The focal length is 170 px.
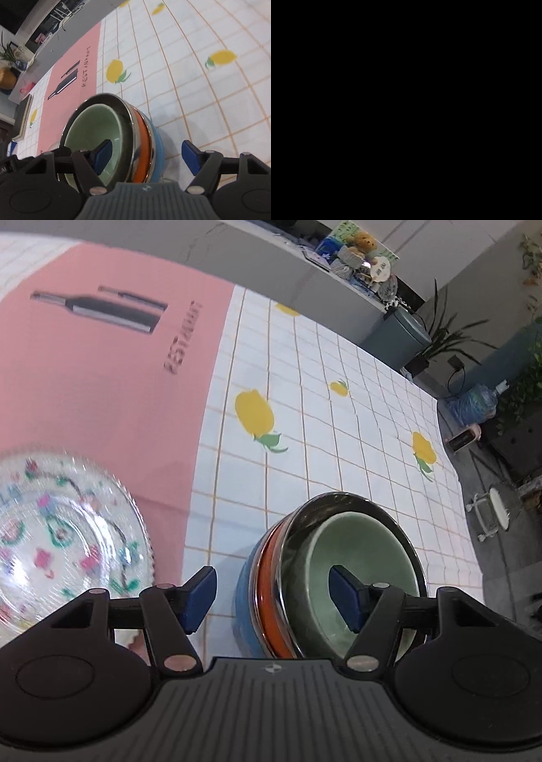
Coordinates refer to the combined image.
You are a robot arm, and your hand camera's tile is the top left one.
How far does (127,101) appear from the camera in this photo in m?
0.305

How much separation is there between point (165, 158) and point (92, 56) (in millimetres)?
372

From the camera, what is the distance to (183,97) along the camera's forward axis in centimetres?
23.9

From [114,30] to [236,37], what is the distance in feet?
1.156

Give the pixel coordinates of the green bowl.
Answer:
[97, 125]

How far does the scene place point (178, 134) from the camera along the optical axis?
0.223 meters

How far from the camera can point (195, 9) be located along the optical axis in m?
0.294

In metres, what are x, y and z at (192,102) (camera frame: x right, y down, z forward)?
(0.081, -0.011, 0.227)

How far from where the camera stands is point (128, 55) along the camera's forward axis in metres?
0.358

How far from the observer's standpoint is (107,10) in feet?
4.556

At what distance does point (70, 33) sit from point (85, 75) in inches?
55.62

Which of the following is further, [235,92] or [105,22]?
[105,22]

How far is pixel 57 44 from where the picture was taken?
1603 mm

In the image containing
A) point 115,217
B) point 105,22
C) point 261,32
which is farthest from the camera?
point 105,22

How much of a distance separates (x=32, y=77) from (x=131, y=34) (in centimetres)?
208.0

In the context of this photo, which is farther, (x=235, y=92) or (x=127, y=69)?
(x=127, y=69)

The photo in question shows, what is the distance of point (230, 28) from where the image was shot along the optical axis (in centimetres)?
22.7

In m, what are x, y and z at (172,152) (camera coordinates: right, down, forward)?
(0.050, 0.059, 0.218)

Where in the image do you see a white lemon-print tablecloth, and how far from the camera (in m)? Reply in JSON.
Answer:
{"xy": [228, 87], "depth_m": 0.201}
